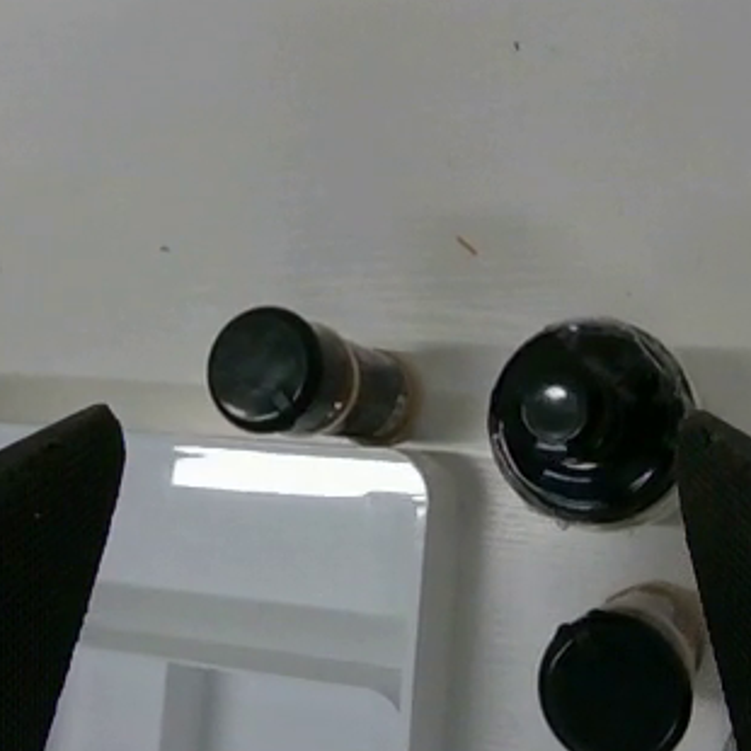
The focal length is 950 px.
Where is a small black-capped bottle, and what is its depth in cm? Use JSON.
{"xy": [284, 374], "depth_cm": 30.2}
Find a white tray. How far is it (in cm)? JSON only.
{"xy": [248, 730], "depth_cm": 38.8}
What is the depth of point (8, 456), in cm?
11.8
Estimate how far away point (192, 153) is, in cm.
45.2
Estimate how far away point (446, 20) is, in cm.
42.4
